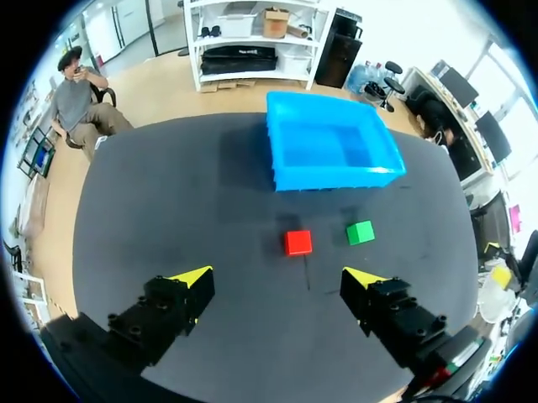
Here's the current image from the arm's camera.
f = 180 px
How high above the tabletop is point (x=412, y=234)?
It's 0.0 cm up.

